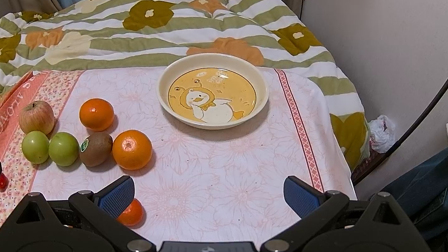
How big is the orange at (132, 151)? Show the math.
True size ≈ 5.7 cm
Edge pixels: (123, 132), (141, 168)
Size in pixels = √((141 - 123)² + (168 - 132)²) = 40 px
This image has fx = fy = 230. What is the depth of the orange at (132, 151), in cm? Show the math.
Depth = focal length · true size / size in pixels = 230 · 5.7 / 40 = 32.8 cm
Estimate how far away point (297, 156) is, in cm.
35.1
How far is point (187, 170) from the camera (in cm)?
33.3
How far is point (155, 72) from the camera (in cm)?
48.3
